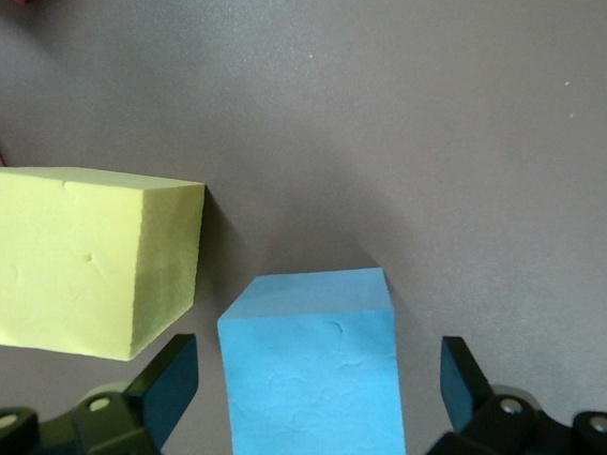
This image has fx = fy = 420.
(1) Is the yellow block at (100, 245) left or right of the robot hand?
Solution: Left, no doubt.
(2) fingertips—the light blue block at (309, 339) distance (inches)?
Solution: Close to 1.1 in.
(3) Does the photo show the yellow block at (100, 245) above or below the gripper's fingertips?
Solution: The yellow block at (100, 245) appears above the gripper's fingertips in the photo.
